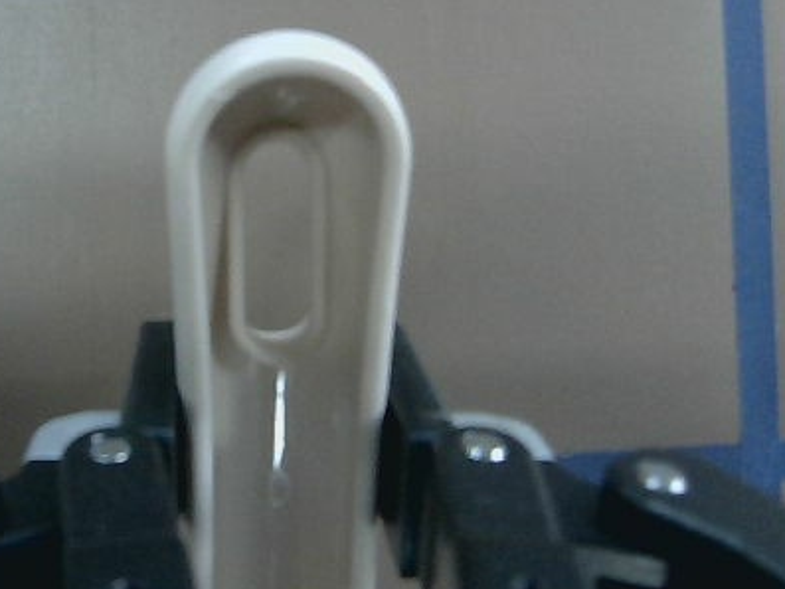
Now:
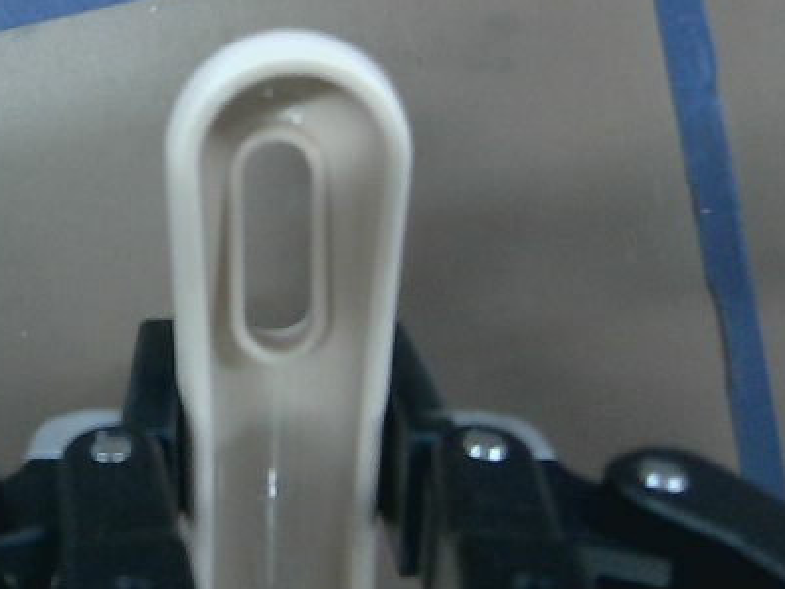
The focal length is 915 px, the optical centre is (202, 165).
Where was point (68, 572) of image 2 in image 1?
on the gripper
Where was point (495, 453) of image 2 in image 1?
on the gripper
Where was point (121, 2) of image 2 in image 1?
out of view
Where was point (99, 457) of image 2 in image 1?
on the gripper
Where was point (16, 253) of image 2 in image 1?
out of view
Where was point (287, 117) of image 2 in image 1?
moved
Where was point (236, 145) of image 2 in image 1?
moved
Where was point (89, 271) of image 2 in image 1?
out of view
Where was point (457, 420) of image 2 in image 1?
on the gripper
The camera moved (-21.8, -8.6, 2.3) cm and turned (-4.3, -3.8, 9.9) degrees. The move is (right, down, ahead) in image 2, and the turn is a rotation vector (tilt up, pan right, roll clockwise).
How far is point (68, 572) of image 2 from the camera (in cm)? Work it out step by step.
Same point in image 1: it moves with the camera, so can't triangulate
Depth ~ 8.5 cm
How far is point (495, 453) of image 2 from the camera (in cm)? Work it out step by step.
Same point in image 1: it moves with the camera, so can't triangulate
Depth ~ 10.6 cm
